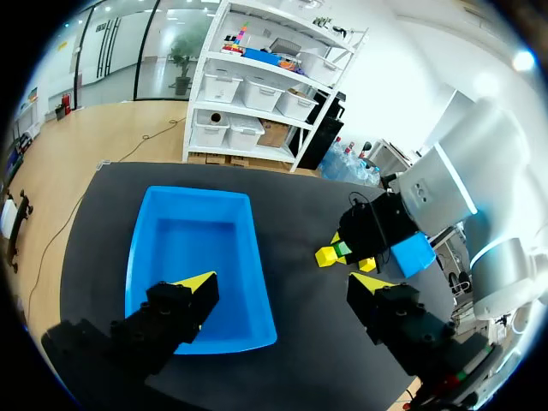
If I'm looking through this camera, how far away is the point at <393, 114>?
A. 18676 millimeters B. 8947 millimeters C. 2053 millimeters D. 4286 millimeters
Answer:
C. 2053 millimeters
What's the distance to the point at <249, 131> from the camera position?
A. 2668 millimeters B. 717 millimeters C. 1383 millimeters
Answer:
C. 1383 millimeters
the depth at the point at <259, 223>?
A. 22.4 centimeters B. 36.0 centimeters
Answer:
B. 36.0 centimeters
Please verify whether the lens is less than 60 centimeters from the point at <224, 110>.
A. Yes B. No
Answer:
B. No
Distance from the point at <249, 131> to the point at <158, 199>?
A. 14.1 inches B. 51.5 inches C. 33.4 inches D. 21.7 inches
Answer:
B. 51.5 inches
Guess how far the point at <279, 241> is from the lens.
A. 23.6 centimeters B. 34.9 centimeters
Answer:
B. 34.9 centimeters
